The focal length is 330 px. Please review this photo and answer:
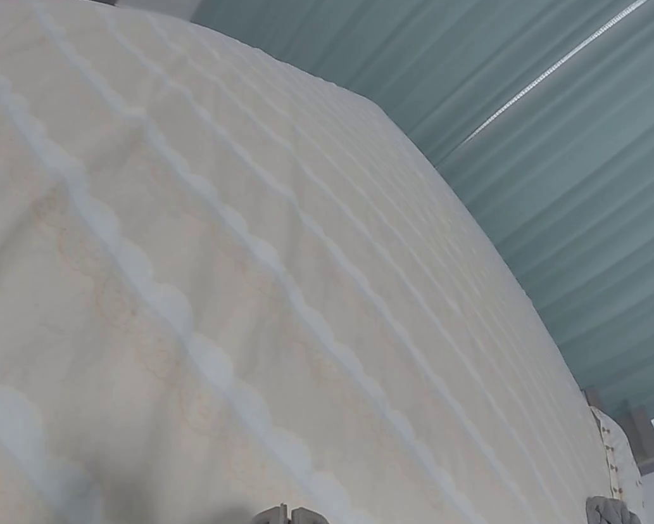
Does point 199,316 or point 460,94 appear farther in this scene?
point 460,94

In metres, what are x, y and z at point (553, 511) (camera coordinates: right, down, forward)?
(0.311, 0.298, 0.301)

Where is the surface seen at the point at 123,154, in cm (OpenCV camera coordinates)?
(-11.7, -6.9, 17.6)

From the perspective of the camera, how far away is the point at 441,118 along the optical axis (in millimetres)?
1457

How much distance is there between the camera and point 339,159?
1.430 feet

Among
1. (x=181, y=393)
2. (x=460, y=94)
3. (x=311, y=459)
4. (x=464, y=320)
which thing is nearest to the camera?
(x=181, y=393)

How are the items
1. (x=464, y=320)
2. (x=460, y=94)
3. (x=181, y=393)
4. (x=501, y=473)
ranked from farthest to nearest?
1. (x=460, y=94)
2. (x=464, y=320)
3. (x=501, y=473)
4. (x=181, y=393)

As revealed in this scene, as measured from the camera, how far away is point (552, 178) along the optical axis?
51.55 inches

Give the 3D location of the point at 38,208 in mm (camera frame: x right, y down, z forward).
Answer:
(-125, -32, 117)

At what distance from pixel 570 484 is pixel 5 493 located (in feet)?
2.30

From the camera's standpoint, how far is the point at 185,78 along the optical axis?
0.999 ft

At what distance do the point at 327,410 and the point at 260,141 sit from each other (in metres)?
0.25

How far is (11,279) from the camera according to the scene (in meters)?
0.09

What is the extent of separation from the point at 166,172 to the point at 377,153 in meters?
0.51

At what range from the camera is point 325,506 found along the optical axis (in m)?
0.12

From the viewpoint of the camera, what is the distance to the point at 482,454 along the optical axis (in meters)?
0.25

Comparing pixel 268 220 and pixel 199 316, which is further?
pixel 268 220

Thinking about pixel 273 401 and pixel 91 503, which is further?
pixel 273 401

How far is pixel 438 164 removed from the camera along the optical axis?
1.51 m

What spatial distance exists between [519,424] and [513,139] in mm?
1363

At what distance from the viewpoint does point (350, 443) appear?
0.16m

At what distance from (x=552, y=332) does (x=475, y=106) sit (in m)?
1.10

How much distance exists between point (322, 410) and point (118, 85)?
11.05 inches
